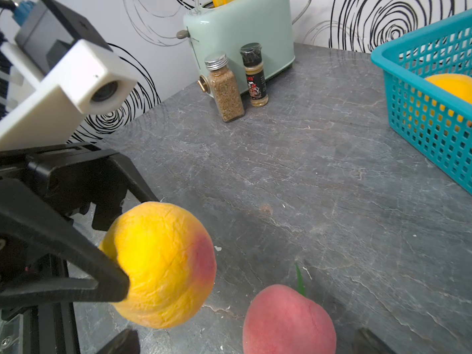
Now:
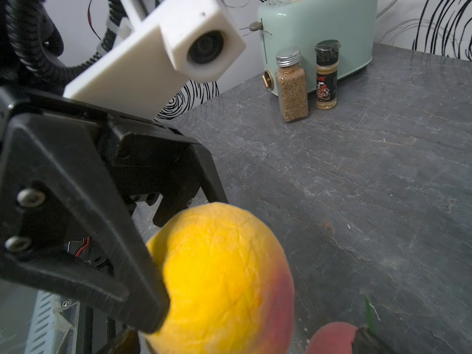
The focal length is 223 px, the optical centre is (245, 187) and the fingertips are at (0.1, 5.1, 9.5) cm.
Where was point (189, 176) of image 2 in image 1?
[114, 183]
